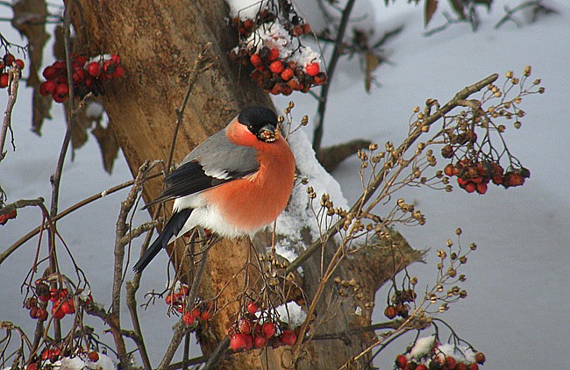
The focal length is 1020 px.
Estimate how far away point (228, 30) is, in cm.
90.9
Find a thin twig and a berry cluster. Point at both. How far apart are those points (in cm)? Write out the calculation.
Thin twig: at (390, 165), depth ≈ 68.3 cm
Berry cluster: at (484, 174), depth ≈ 76.6 cm
Gap in the image plane ≈ 7.9 cm
Depth gap = 76.6 - 68.3 = 8.3 cm
Distance = sqrt(gap in the image plane^2 + depth gap^2) = sqrt(7.9^2 + 8.3^2) = 11.5 cm
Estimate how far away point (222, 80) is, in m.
0.89
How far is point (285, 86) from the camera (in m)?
0.85
